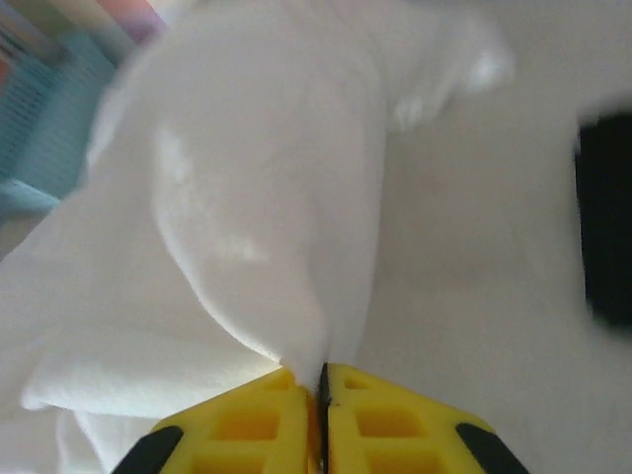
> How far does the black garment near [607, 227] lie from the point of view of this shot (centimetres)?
25.2 cm
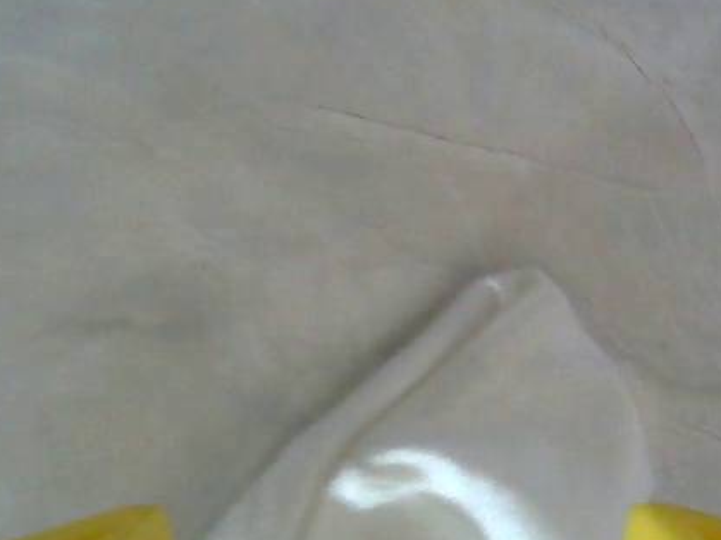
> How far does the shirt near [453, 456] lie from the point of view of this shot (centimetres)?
16.8 cm
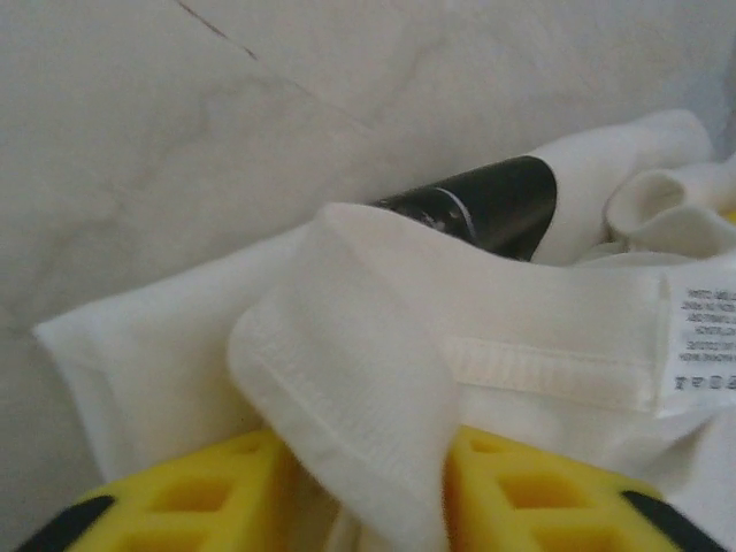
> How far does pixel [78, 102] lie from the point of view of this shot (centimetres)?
7.8 cm
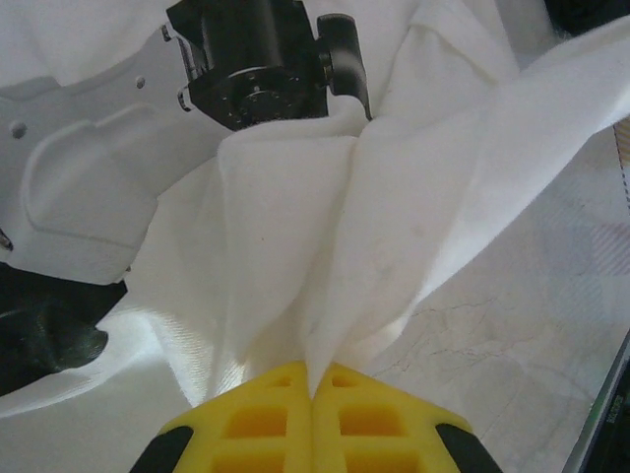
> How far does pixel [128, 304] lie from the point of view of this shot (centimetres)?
12.0 cm
